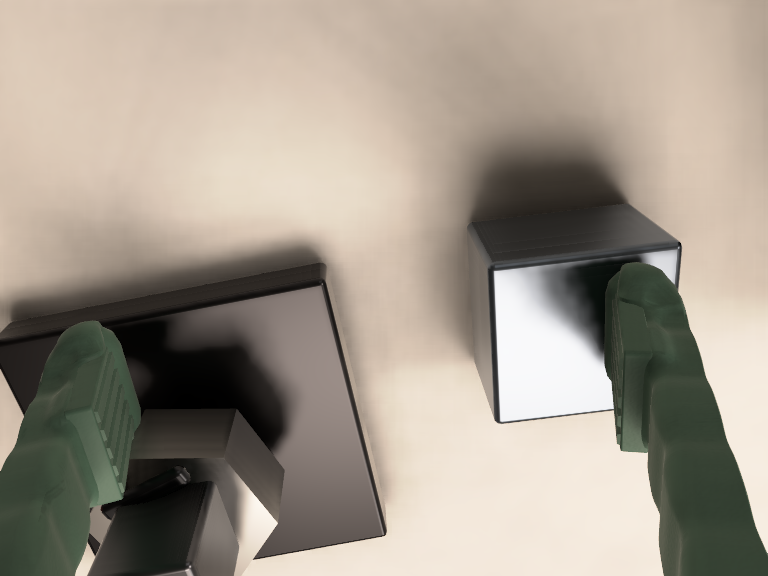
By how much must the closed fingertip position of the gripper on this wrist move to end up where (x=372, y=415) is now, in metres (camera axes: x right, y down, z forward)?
(0.001, 0.028, 0.047)

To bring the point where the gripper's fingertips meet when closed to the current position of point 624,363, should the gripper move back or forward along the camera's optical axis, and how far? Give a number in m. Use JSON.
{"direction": "back", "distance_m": 0.042}

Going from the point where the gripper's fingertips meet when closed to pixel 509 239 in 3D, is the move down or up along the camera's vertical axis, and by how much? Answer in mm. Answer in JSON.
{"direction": "up", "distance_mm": 29}

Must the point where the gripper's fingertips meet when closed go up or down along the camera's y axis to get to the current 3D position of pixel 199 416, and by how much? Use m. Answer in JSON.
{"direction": "down", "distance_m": 0.021}

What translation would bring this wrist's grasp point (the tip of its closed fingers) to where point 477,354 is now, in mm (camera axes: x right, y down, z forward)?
(34, 5, 29)

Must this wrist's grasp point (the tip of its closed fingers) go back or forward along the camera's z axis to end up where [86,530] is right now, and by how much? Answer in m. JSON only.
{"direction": "back", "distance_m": 0.045}

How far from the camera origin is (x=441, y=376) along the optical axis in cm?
21.8

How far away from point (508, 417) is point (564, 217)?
0.196ft

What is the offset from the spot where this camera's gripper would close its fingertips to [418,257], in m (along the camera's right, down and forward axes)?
(0.016, -0.025, 0.024)

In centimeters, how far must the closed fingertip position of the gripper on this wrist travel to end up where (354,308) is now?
3.2

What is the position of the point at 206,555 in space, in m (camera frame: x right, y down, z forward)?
(-0.043, 0.064, 0.157)

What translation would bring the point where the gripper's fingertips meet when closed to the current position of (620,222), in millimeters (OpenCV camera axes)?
(71, -33, 5)

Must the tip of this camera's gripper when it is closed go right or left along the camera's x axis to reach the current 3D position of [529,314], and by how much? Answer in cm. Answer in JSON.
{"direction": "right", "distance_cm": 4.3}

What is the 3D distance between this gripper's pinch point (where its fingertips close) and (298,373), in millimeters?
32

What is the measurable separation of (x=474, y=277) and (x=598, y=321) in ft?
0.122

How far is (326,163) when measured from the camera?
0.614 ft

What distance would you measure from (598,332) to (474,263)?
0.039 m

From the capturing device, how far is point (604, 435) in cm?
23.2

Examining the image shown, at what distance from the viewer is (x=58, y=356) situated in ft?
0.520

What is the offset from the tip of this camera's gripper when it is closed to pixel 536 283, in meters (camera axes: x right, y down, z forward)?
(0.044, -0.016, -0.009)
